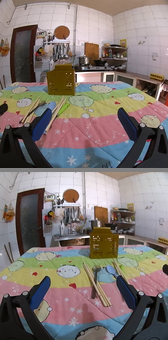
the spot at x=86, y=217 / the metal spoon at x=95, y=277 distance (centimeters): 167.0
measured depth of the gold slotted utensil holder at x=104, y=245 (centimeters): 39.6
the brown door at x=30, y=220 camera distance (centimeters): 124.9
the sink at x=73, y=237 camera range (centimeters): 116.3
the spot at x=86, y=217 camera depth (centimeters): 164.7
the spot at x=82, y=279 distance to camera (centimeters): 26.0
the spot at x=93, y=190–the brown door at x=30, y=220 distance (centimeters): 170.4
